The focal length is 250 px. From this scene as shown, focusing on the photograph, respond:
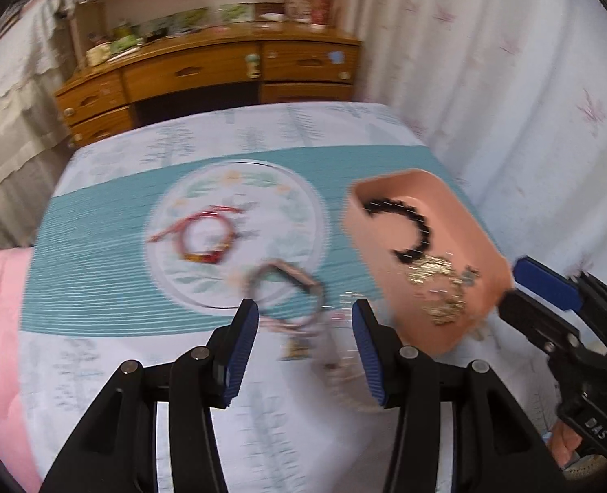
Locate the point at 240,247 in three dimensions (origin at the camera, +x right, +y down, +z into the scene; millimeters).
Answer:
(-63, 1, 248)

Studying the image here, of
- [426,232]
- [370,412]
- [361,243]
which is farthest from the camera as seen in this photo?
[426,232]

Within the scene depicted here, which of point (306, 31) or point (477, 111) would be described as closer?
point (477, 111)

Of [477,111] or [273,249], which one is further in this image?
[477,111]

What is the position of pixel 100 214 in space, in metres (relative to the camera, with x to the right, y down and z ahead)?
(-0.275, -0.040, 0.255)

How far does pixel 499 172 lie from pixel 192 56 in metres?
0.902

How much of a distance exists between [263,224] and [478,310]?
25.5 cm

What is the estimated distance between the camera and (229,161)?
316 mm

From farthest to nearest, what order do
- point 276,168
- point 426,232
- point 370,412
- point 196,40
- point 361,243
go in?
1. point 196,40
2. point 276,168
3. point 426,232
4. point 361,243
5. point 370,412

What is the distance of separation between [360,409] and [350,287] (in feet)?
0.376

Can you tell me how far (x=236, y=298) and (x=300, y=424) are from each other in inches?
4.88

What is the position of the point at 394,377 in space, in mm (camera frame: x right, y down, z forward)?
(28, 41, 66)

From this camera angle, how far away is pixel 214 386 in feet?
0.225

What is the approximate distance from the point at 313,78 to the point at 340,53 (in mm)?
139

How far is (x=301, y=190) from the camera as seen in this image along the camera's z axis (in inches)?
11.61

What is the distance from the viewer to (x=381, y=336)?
0.085 metres

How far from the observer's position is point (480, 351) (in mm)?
199

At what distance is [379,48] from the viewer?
0.586 metres

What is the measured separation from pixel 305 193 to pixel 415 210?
13.2cm

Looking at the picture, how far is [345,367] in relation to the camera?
0.192 meters

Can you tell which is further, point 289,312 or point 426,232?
point 426,232

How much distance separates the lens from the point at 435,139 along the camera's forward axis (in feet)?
1.623

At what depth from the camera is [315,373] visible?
18.9 centimetres
